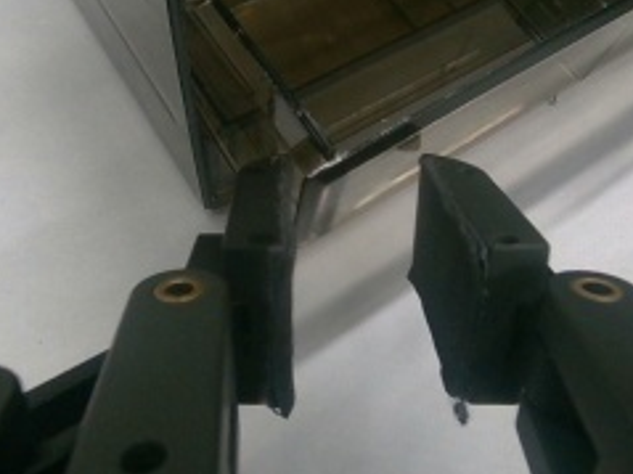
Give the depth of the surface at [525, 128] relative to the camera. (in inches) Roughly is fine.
7

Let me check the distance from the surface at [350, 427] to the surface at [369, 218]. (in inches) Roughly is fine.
2

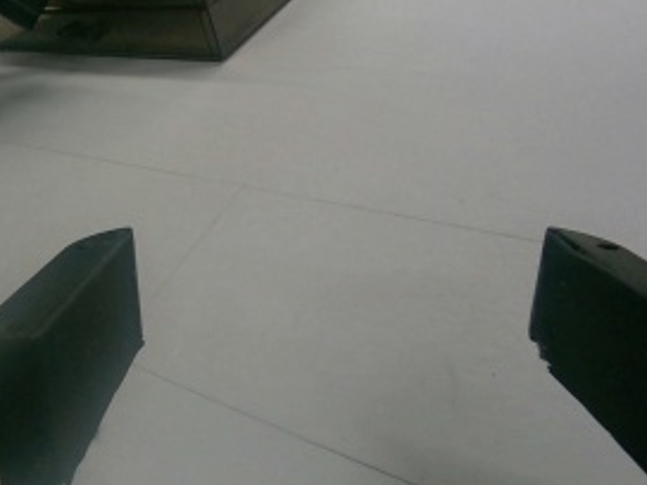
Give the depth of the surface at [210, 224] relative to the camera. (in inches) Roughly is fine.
8

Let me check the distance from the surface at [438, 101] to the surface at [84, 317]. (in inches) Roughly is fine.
9

